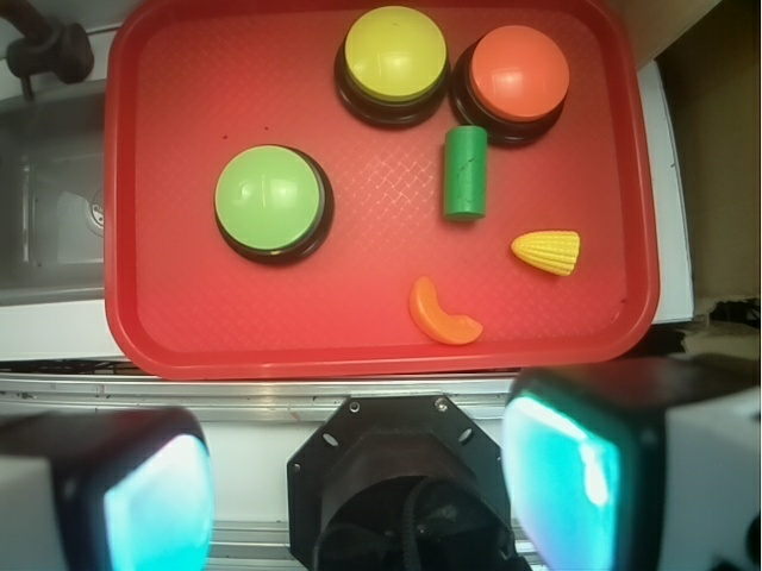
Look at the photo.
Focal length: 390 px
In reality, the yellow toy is 2.9 cm wide.
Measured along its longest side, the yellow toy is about 4.4 cm.
